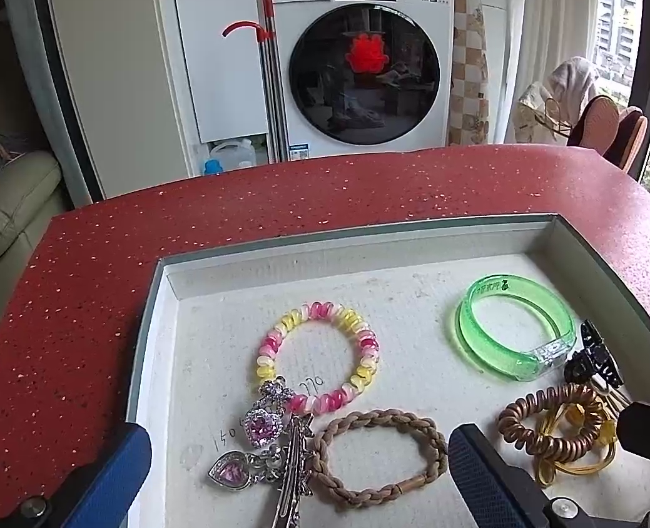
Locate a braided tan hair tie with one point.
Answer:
(378, 458)

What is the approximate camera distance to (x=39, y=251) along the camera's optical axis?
316 mm

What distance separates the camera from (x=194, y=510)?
0.451 ft

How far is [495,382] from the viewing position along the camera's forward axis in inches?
7.34

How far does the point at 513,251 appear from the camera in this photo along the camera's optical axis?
0.903 ft

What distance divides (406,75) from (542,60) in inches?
18.56

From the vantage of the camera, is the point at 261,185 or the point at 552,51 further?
the point at 552,51

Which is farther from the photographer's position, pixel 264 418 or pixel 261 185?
pixel 261 185

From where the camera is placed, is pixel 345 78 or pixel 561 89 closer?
pixel 561 89

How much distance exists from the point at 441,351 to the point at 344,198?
184 mm

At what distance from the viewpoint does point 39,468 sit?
0.150 m

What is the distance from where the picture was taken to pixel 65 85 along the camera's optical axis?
0.730m

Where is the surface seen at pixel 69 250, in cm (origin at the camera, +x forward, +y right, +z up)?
(31.7, -24.6, 2.1)

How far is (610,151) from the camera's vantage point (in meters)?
0.786

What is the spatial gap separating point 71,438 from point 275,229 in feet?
0.707

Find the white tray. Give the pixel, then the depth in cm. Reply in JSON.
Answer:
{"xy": [170, 292], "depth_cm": 22.9}

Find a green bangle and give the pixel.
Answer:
[513, 336]

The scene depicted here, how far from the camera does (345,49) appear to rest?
107.7cm

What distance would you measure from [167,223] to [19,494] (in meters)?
0.259

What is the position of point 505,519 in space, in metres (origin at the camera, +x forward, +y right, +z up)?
(0.068, 0.044, -0.057)
